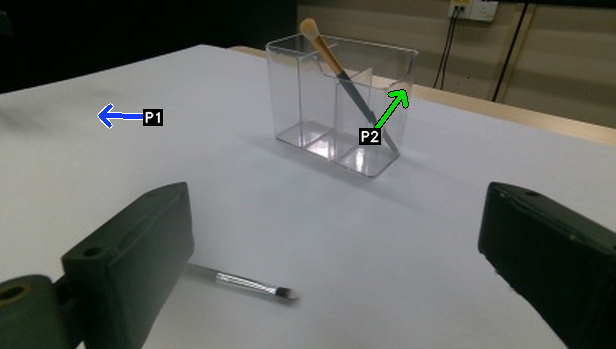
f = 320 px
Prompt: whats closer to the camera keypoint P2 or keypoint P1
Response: keypoint P2

